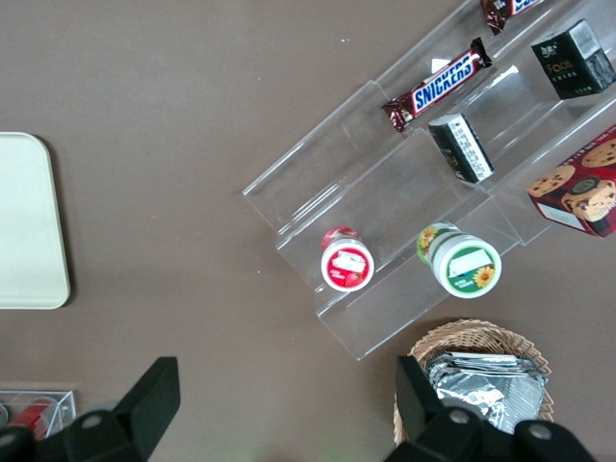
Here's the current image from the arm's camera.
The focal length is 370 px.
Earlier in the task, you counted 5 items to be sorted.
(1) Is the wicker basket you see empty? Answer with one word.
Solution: No
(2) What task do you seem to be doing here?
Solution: Sorting snacks into containers
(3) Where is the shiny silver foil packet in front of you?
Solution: The silver foil packet is in the round wicker basket.
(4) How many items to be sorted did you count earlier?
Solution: 5 items
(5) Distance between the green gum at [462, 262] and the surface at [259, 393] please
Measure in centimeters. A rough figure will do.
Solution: 44cm
